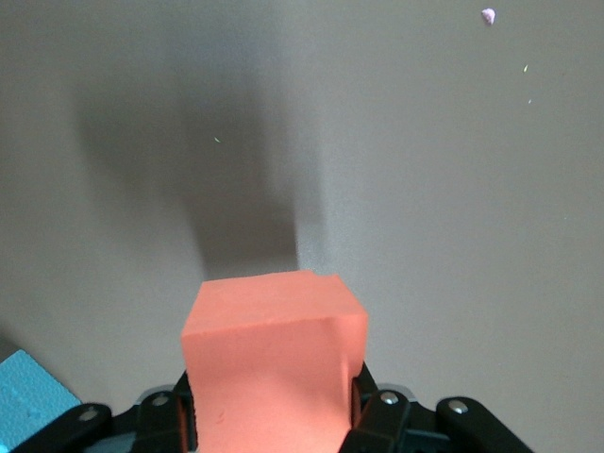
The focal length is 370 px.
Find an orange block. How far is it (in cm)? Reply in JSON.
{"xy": [274, 342], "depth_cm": 12.1}
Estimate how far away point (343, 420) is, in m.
0.13
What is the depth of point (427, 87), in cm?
25.0
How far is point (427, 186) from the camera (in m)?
0.26
